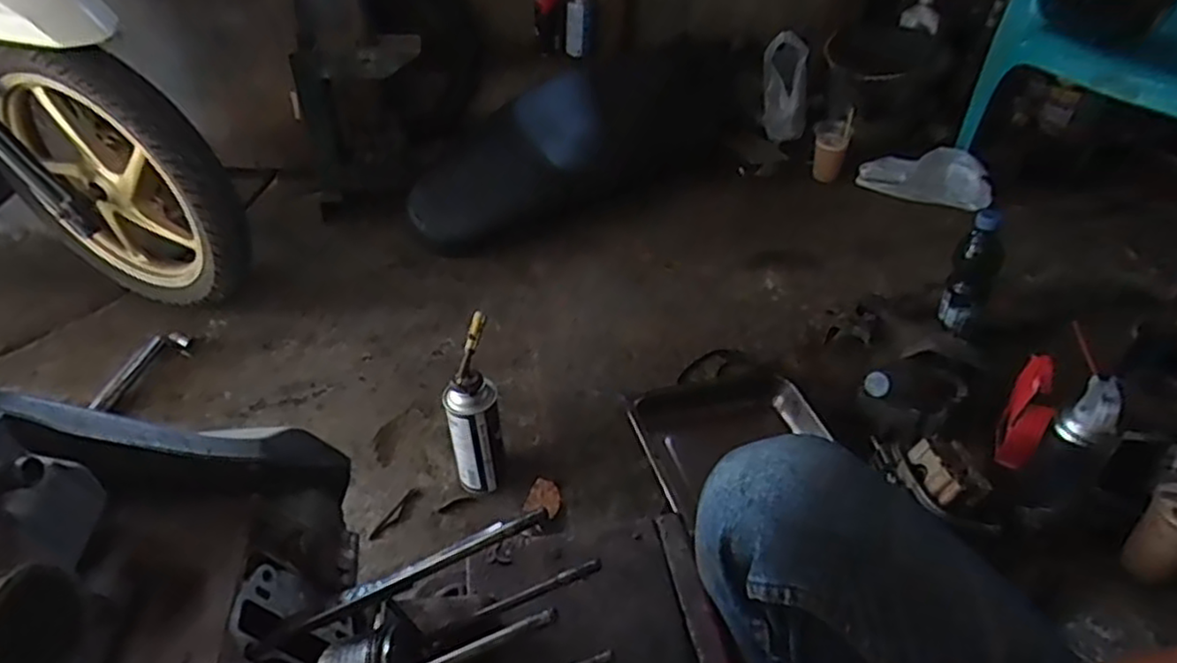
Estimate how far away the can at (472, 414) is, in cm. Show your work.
Endpoints: (471, 317), (497, 487)
True span ≈ 22.7 cm
Span in the image = √((497 − 471)² + (487 − 317)²) = 172 px
Focal length ≈ 710 px
Depth = focal length × true span ÷ span in the image = 710 × 22.7 ÷ 172 = 93.7 cm
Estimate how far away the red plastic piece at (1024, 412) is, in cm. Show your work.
Endpoints: (1050, 356), (1006, 468)
True span ≈ 15.4 cm
Span in the image = √((1050 − 1006)² + (468 − 356)²) = 120 px
Depth = focal length × true span ÷ span in the image = 710 × 15.4 ÷ 120 = 91.1 cm
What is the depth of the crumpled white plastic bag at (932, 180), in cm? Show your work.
Endpoints: (859, 167), (991, 190)
True span ≈ 27.8 cm
Span in the image = √((991 − 859)² + (190 − 167)²) = 134 px
Depth = focal length × true span ÷ span in the image = 710 × 27.8 ÷ 134 = 147.3 cm
